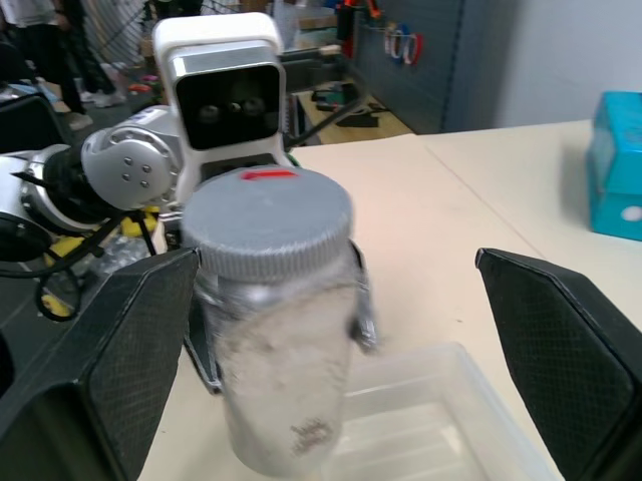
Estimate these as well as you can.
Depth to the point at (x=186, y=63), please.
Options: 0.106 m | 0.150 m
Answer: 0.150 m
Which is closer: the point at (x=168, y=370), the point at (x=290, y=81)?
Options: the point at (x=290, y=81) | the point at (x=168, y=370)
Answer: the point at (x=168, y=370)
Check which of the point at (x=29, y=196) and the point at (x=153, y=295) is farther from the camera.
Options: the point at (x=153, y=295) | the point at (x=29, y=196)
Answer: the point at (x=29, y=196)
Which one is closer up, the point at (x=458, y=421) or the point at (x=604, y=221)?
Options: the point at (x=458, y=421) | the point at (x=604, y=221)
Answer: the point at (x=458, y=421)
